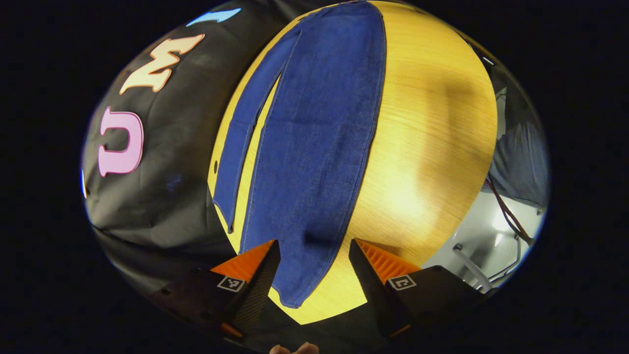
What's the depth to the yellow wooden table @ [432, 123]? Answer: ~9.8 cm
Using depth, how far is the yellow wooden table @ [432, 123] from point [236, 87]? Answer: ~70.3 cm
I need to know which of point [297, 241] and point [338, 120] is farther from the camera. Answer: point [297, 241]
What is the distance between the camera and point [231, 156]? Answer: ~35.8 cm
What depth would a depth sensor at the camera report for point [411, 90]? Answer: ~10.7 cm
Depth to point [437, 200], please. Answer: ~9.7 cm
Tell me the distance from the viewpoint to point [376, 186]. Answer: ~13.5 cm
